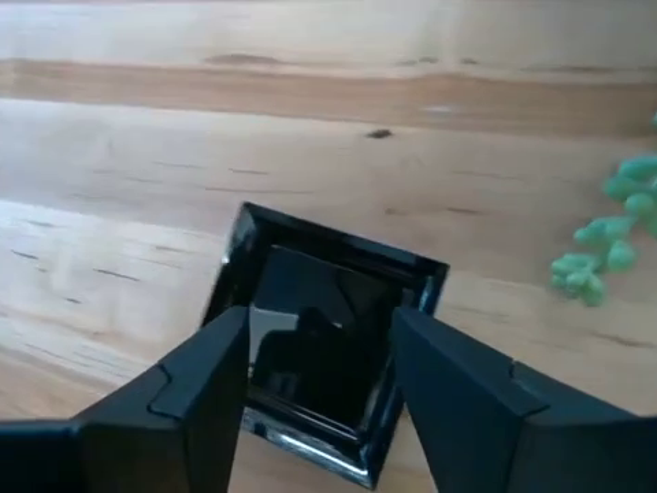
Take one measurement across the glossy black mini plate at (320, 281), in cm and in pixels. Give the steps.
Real span ≈ 6.6 cm
Edge pixels: (275, 444), (345, 233)
Span in pixels = √((345 − 275)² + (444 − 233)²) = 222 px
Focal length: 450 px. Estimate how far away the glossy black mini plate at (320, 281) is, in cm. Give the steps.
Depth = focal length × real span / span in pixels = 450 × 6.6 / 222 = 13.4 cm
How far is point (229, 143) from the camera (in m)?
0.16
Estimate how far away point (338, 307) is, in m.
0.13
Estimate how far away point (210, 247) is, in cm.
15.8
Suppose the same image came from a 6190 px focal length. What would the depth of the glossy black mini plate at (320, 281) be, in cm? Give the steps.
Depth = focal length × real span / span in pixels = 6190 × 6.6 / 222 = 184.0 cm
